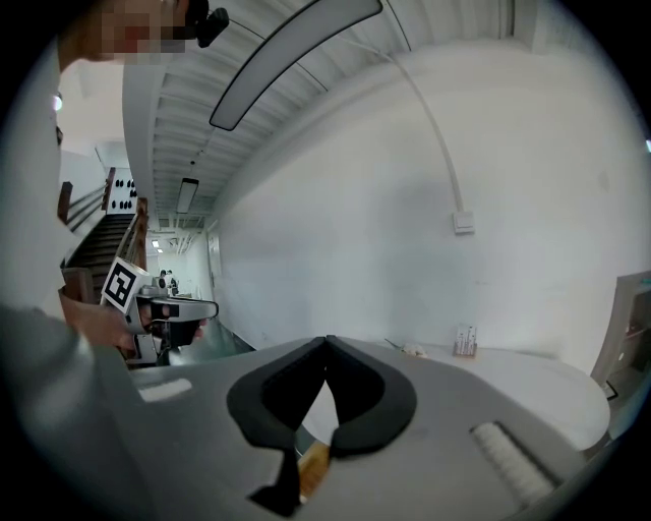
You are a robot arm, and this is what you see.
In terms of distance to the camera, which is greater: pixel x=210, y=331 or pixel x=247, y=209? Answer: pixel x=210, y=331
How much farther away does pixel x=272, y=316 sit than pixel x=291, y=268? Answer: 0.241 m
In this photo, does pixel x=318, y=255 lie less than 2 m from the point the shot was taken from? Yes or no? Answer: yes
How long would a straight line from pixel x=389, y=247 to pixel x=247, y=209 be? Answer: 1.556 m
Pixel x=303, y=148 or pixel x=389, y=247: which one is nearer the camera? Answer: pixel x=389, y=247
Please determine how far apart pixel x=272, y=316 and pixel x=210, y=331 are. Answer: 2.155 m
